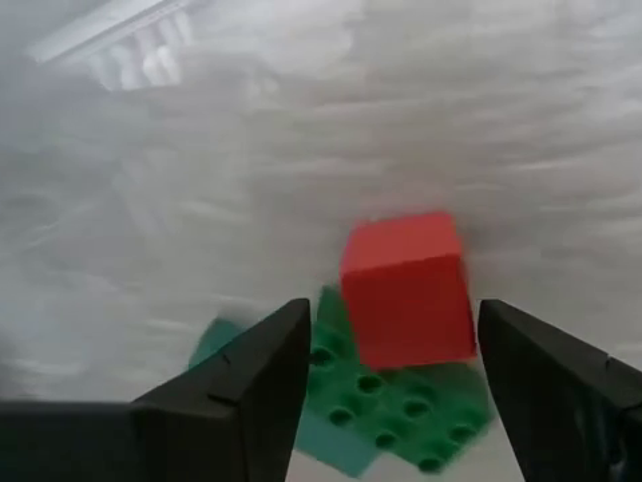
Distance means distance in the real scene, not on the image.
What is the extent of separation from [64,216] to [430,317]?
12.7 cm

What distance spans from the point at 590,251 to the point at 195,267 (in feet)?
0.418

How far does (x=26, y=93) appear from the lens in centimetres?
13.6

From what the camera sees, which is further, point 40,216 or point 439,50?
point 40,216

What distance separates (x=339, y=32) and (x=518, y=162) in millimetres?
61

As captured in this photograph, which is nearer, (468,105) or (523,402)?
(523,402)

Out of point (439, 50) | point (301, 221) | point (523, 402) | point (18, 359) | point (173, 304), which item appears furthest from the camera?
point (18, 359)

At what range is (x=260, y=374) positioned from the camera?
0.068m

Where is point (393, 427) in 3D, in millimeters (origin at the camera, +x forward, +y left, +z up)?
(131, -22, -57)

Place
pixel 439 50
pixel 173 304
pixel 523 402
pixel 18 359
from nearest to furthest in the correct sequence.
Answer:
1. pixel 523 402
2. pixel 439 50
3. pixel 173 304
4. pixel 18 359

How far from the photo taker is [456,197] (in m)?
0.127

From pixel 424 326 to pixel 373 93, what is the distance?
0.210ft

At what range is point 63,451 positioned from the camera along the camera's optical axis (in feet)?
0.121

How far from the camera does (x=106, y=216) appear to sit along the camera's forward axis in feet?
0.489

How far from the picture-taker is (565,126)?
0.374 ft

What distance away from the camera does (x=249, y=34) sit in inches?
4.67

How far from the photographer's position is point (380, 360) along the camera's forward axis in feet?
0.362

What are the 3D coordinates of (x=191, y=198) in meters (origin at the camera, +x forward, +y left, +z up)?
(0.141, 0.041, 0.013)

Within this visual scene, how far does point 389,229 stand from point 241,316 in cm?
6.6

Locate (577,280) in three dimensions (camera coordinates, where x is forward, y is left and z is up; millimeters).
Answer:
(131, -80, -12)

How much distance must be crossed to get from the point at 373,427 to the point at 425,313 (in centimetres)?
5.0

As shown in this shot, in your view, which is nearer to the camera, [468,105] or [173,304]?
[468,105]

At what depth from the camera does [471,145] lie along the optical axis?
120mm
